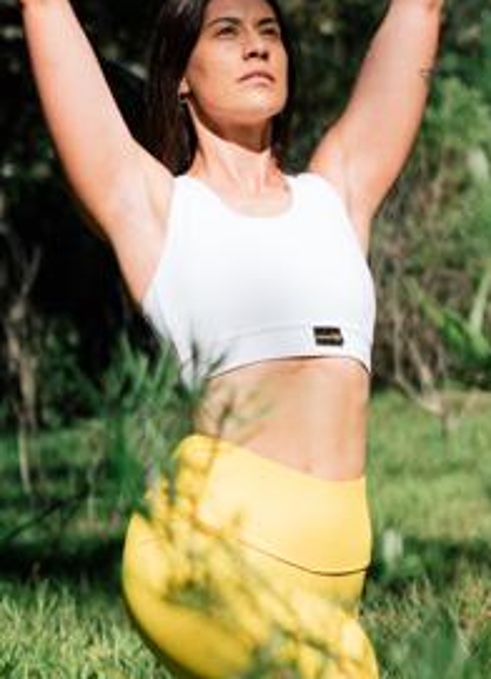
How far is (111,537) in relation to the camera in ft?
20.7

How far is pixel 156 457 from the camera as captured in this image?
1.34 metres

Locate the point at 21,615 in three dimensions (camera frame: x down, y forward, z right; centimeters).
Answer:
(85, 400, -69)

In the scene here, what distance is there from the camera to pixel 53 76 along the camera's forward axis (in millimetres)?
2282

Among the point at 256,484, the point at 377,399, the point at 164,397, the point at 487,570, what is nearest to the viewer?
the point at 164,397

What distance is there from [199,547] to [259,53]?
3.88 ft

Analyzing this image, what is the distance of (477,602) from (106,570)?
2.00 m

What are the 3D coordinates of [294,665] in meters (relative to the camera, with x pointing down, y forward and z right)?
(0.38, 1.51, 0.06)

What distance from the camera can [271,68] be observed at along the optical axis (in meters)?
2.60

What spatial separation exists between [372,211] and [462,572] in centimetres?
205

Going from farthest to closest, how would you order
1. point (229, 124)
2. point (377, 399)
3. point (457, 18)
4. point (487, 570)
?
point (457, 18)
point (377, 399)
point (487, 570)
point (229, 124)

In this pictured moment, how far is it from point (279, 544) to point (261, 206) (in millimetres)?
691

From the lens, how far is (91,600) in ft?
14.7

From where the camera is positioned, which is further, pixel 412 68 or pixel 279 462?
pixel 412 68

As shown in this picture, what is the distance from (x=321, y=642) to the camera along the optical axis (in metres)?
1.53

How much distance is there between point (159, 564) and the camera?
205 cm

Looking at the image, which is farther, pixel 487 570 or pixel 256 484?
pixel 487 570

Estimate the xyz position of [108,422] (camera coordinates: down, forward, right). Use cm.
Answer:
(8, 130, -14)

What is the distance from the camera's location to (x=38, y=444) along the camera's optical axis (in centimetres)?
1086

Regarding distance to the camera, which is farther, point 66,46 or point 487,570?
point 487,570

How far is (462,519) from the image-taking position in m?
6.45

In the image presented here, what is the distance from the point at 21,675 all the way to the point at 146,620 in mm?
1384

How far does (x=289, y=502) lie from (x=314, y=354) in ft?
0.95
